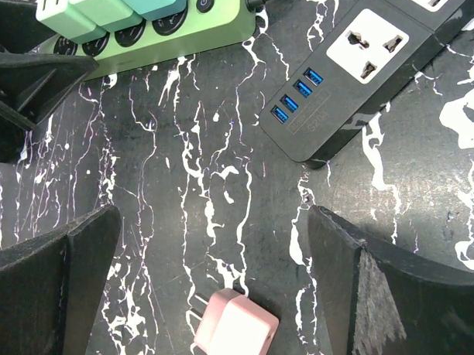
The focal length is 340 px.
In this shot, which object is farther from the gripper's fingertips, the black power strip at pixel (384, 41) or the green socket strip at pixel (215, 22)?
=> The green socket strip.
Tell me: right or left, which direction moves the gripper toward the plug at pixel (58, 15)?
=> Left.
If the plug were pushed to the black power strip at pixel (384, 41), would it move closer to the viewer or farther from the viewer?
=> Closer.
